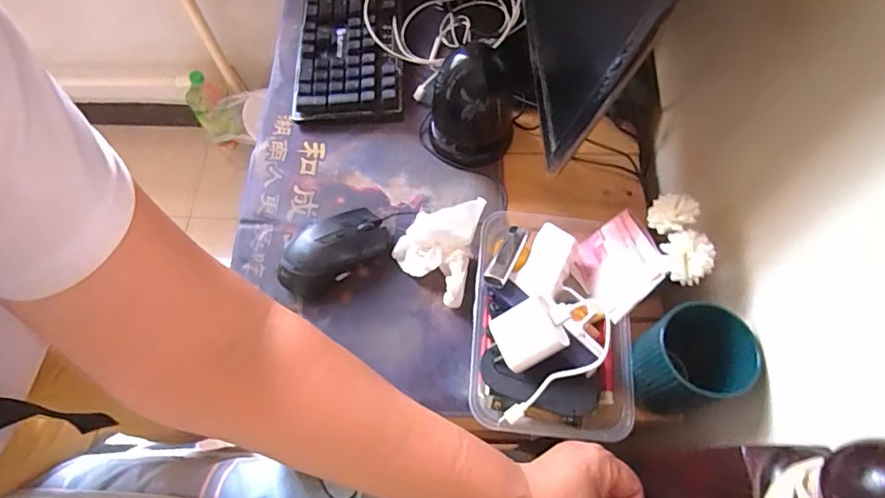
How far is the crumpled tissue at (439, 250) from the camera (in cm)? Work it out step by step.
Opposite edges: (478, 197), (451, 308)
True size ≈ 11.3 cm
Size in the image = √((478 - 451)² + (308 - 197)²) = 114 px
Focal length ≈ 510 px
Distance = focal length × true size / size in the image = 510 × 11.3 / 114 = 50.6 cm
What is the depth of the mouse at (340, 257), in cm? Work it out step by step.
Opposite edges: (281, 285), (379, 217)
True size ≈ 12.2 cm
Size in the image = √((379 - 281)² + (285 - 217)²) = 119 px
Distance = focal length × true size / size in the image = 510 × 12.2 / 119 = 52.3 cm
